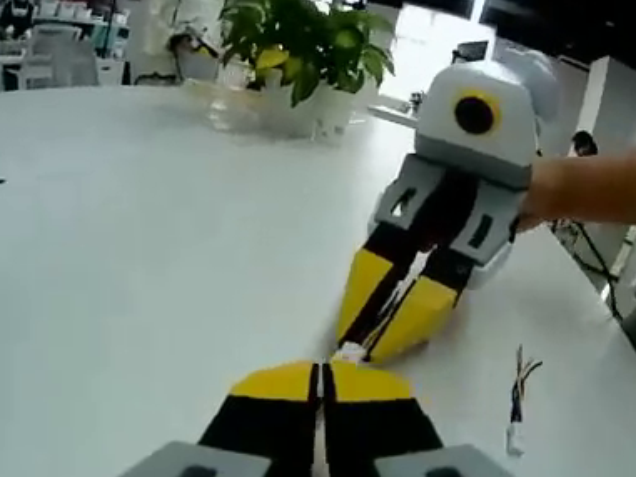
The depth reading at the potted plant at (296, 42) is 57.4 cm.
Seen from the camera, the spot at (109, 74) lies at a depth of 236.7 cm.
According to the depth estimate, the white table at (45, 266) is 16.4 cm from the camera.
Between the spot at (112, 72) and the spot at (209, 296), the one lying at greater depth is the spot at (112, 72).
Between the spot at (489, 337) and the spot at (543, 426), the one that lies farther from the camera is the spot at (489, 337).
